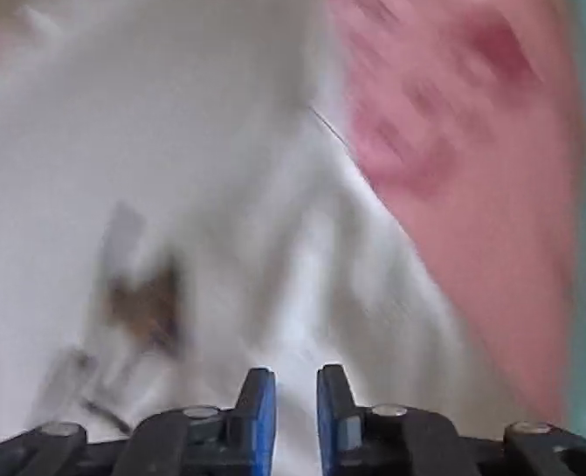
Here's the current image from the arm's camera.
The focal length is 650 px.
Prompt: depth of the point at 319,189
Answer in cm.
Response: 26.4

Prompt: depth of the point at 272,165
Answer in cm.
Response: 28.4

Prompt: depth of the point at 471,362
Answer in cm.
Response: 20.2

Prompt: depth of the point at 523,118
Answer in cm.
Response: 23.8

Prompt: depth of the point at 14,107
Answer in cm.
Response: 43.1

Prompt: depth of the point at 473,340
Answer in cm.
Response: 20.5

